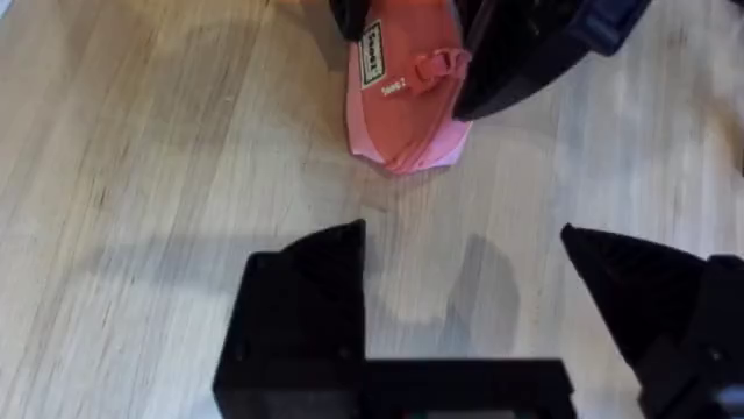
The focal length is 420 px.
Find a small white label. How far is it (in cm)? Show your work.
Location: (370, 44)
Endpoints: (370, 25), (373, 83)
Apparent size = √((373 − 370)² + (83 − 25)²) = 58 px
True size ≈ 3.4 cm
Depth = focal length × true size ÷ apparent size = 420 × 3.4 ÷ 58 = 24.6 cm
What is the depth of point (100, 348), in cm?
23.0
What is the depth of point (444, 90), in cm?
22.4
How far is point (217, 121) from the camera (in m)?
0.266
